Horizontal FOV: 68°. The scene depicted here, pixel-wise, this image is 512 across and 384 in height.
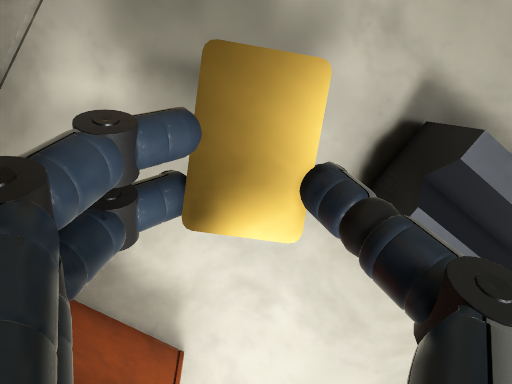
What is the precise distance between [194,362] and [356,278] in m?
0.117

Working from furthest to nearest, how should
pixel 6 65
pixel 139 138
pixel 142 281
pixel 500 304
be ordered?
pixel 142 281 → pixel 6 65 → pixel 139 138 → pixel 500 304

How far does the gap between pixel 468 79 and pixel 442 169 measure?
0.069 meters

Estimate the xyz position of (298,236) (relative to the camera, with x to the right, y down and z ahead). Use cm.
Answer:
(1.4, 1.5, 12.6)

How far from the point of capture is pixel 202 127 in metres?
0.117

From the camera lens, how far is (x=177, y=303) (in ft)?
0.755

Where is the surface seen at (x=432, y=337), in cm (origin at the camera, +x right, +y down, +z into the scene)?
(3.4, 2.8, 7.3)

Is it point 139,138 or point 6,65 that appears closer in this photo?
point 139,138

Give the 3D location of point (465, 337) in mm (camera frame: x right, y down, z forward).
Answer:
(38, 26, 68)

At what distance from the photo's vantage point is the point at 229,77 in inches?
4.52

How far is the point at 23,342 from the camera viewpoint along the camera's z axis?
0.046 m

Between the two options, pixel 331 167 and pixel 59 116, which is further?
pixel 59 116

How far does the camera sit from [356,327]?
0.246 m

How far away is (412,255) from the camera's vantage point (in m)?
0.090

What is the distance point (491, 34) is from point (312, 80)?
0.494 ft

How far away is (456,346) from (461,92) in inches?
7.28

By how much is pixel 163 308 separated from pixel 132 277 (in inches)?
1.08

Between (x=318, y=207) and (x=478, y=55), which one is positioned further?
(x=478, y=55)

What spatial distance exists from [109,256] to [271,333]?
0.165m

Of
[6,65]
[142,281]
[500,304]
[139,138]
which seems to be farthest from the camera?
[142,281]

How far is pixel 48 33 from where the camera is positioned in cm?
18.6

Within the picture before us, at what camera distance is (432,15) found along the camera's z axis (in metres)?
0.200

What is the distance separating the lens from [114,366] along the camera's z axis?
197 millimetres
